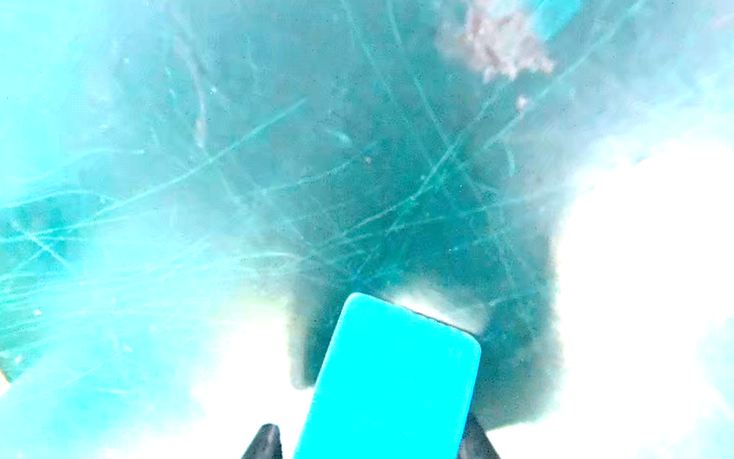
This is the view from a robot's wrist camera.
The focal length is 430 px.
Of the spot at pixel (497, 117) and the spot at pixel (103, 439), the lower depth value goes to the spot at pixel (497, 117).
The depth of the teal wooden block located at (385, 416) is 0.08 m.
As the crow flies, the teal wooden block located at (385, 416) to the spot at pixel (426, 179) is 0.04 m.
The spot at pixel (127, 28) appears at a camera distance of 0.08 m.
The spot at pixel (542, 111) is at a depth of 0.07 m.
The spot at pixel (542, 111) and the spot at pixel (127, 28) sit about 0.08 m from each other.
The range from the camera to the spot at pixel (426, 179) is 0.08 m.
